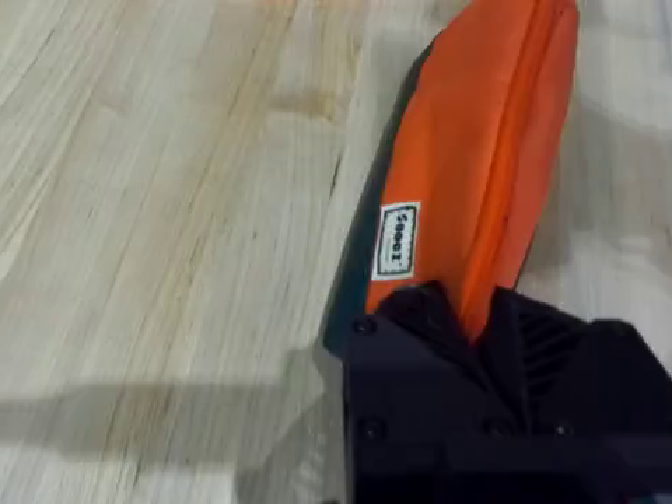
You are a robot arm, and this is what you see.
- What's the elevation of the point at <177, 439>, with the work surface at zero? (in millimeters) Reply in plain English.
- Measured up from the work surface, the point at <177, 439> is at 0mm.
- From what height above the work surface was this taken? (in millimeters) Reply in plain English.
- The camera is 245mm above the work surface.
